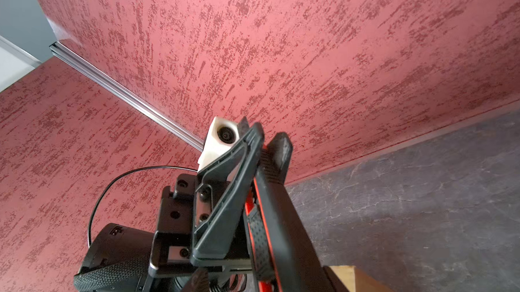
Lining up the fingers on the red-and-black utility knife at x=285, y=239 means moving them 1 centimeter to the right and 3 centimeters up.
